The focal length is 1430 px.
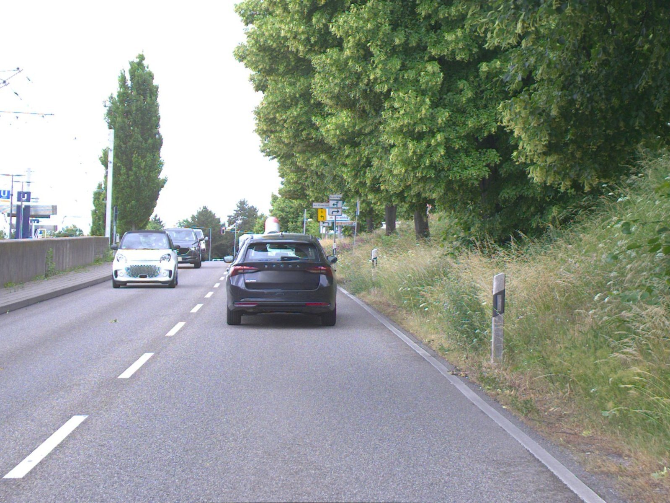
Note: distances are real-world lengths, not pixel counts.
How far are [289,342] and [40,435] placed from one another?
30.8ft

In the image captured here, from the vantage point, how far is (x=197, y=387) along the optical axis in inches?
550

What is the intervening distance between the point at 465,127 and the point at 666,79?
37.5 feet

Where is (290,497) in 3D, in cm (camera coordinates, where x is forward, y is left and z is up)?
(834, 26, -142)

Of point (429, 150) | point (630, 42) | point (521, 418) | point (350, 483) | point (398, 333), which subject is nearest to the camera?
point (350, 483)

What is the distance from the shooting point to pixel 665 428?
10.4 metres

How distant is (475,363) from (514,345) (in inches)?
28.2

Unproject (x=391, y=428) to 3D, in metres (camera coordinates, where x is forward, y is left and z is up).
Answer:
(11.35, -0.45, -1.39)

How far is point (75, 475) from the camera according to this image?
899cm

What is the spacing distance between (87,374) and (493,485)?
7317 millimetres

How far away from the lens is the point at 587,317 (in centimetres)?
1671

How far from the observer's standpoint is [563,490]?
28.3 ft

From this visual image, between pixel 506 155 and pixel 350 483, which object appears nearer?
pixel 350 483

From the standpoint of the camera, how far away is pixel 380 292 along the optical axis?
3390cm

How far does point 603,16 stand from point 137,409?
5449 millimetres

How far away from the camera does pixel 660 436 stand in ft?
33.7

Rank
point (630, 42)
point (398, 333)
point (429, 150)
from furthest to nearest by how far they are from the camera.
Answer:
point (429, 150), point (398, 333), point (630, 42)

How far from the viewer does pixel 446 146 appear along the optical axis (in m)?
24.9

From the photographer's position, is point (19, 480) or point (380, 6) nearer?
point (19, 480)

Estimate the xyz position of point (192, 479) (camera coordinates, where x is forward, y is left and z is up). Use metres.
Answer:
(8.87, 0.88, -1.40)

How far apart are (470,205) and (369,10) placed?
634 centimetres

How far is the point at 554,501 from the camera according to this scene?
8291mm

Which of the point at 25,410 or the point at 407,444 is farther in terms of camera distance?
the point at 25,410
